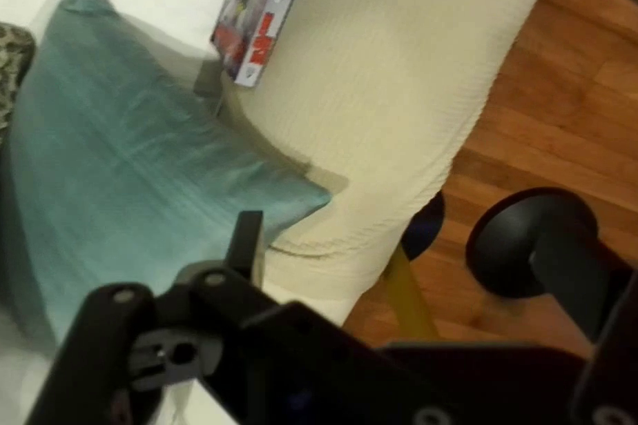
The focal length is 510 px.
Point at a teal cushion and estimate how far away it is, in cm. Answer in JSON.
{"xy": [125, 176], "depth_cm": 47.0}
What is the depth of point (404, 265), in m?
1.084
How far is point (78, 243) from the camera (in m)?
0.490
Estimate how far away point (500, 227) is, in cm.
132.2
